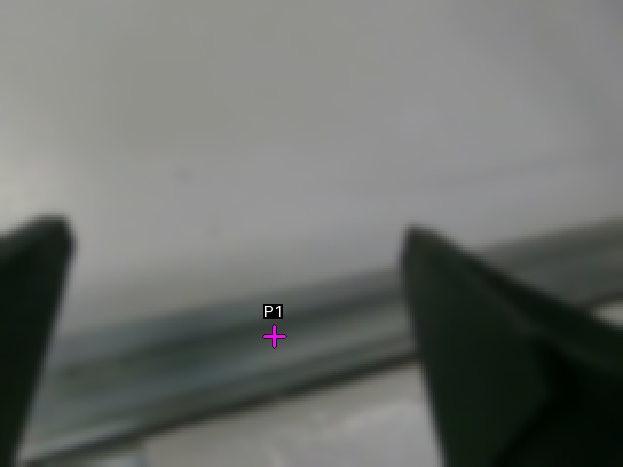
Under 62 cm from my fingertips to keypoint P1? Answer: yes
